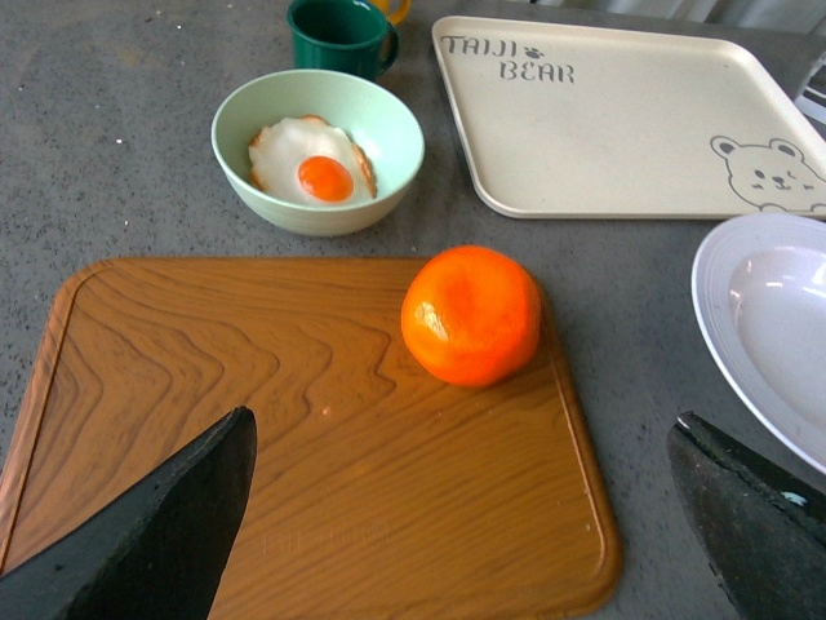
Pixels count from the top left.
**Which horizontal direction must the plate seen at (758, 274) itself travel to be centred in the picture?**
left

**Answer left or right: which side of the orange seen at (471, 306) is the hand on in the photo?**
left

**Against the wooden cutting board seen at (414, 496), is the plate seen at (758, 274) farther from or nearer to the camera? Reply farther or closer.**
farther

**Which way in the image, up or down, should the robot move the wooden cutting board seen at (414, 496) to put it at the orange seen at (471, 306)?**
up

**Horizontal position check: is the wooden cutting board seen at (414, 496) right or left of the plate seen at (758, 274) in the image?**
left

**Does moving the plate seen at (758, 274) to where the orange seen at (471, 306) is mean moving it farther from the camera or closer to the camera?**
closer

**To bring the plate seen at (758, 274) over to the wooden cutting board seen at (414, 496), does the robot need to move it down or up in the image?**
down

